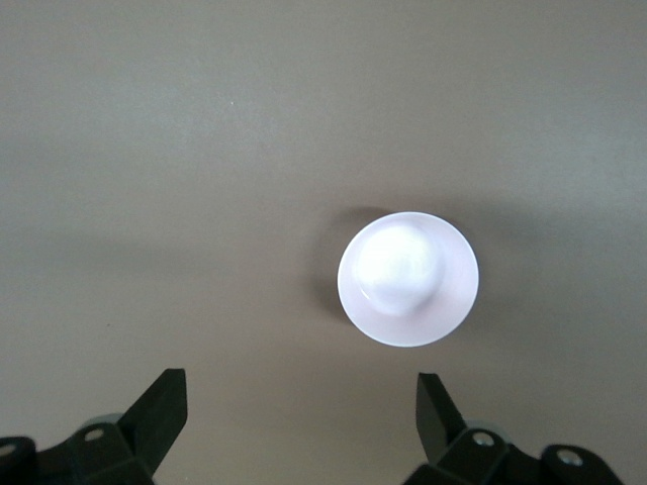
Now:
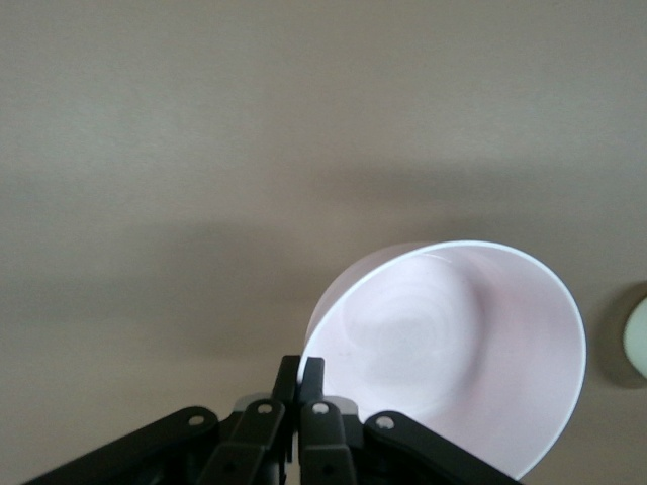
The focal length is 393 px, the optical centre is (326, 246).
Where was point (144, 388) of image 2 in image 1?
[318, 347]
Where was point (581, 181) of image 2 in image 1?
out of view
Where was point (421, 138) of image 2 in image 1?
[617, 163]
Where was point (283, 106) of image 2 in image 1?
[498, 118]
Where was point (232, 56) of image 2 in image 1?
[463, 68]
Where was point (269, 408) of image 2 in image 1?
on the gripper
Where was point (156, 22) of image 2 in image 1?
[405, 32]
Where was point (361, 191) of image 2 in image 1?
[551, 204]
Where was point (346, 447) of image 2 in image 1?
on the gripper
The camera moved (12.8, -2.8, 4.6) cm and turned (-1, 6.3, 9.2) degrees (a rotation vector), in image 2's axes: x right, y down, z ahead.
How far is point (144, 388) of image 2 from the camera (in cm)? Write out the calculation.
Same point in image 1: (318, 347)
Lens distortion: small
With the camera's turn undone = (318, 347) rotated by (1, -6.3, -9.2) degrees = (291, 344)
Disparity in x = 291 - 144 = 147 px
Pixels from centre = 291 - 326 = -35 px
Depth = (focal length * move right - pixels from centre * move ahead) / disparity = (393 * 12.8 - (-35) * 4.6) / 147 = (5030.4 - (-161)) / 147 = 5191.4 / 147 = 35.3 cm
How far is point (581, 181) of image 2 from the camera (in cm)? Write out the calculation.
Same point in image 1: out of view, so can't triangulate
Depth ~ 35.1 cm
